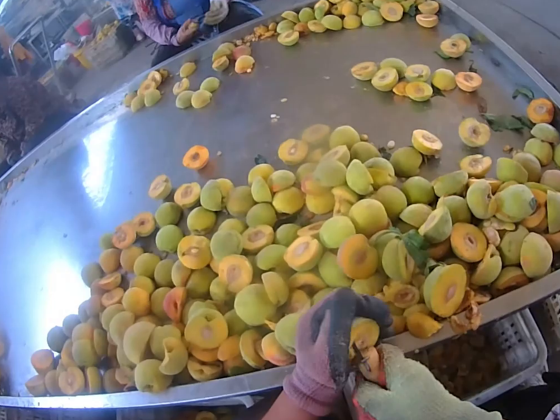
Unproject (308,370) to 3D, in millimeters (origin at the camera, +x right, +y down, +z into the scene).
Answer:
(25, 149, 293)

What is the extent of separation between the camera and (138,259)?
2.082 feet

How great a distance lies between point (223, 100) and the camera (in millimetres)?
885

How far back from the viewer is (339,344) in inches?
10.90

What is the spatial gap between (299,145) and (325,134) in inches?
2.32

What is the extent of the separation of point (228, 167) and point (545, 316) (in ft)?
2.546

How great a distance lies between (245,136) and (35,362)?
71.3 centimetres

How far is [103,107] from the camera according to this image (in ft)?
3.680

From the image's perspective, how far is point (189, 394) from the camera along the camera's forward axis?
0.427 meters

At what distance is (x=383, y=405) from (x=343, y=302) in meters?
0.103

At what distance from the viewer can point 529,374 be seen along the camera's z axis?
1.324ft

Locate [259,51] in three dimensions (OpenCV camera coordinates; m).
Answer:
(-0.071, -0.493, 0.984)

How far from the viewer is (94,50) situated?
270.2 cm

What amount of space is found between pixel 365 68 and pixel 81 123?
1061 mm

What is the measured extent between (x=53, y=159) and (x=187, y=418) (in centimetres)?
112.7

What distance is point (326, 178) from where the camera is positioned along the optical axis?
0.540 m

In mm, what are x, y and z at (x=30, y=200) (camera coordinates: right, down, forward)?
(-1010, -54, 1111)

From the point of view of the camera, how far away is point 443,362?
653 millimetres
